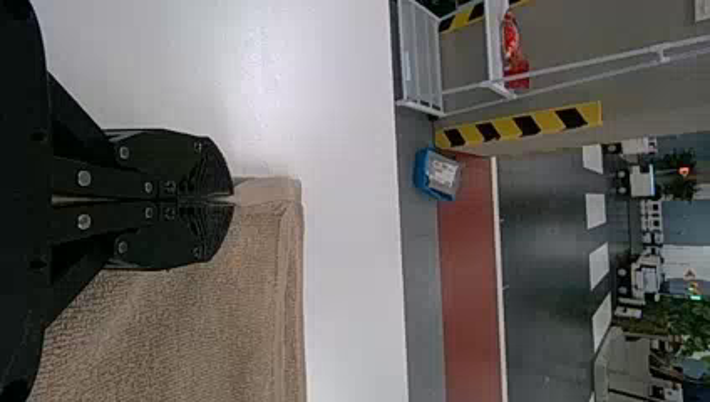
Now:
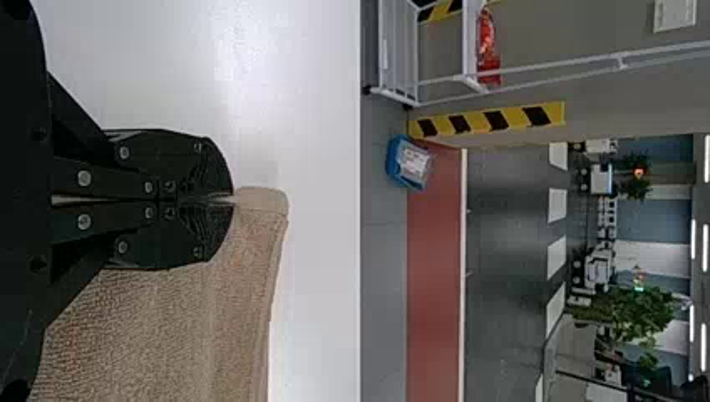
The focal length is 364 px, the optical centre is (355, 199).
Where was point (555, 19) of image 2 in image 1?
[583, 17]
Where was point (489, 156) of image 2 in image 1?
[520, 163]
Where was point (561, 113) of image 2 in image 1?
[598, 113]
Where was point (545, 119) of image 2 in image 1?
[580, 121]
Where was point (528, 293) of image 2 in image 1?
[571, 306]
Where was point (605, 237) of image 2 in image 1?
[651, 242]
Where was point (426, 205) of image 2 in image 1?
[457, 216]
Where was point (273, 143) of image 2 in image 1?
[304, 154]
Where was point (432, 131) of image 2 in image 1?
[460, 140]
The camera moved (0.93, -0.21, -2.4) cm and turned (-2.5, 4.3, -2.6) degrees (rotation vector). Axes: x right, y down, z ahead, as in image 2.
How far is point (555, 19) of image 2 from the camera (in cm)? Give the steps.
In image 1: (583, 17)
Lens distortion: small
Corrected for the turn = (583, 17) rotated by (2.5, -4.3, 2.6) degrees = (559, 15)
Parallax in x = 559 − 555 = 4 px, too small to triangulate
Depth by eye ≈ 162.5 cm
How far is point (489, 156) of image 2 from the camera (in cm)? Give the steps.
In image 1: (520, 163)
Lens distortion: small
Corrected for the turn = (520, 163) rotated by (2.5, -4.3, 2.6) degrees = (491, 155)
Parallax in x = 491 − 489 = 2 px, too small to triangulate
Depth by eye ≈ 336.2 cm
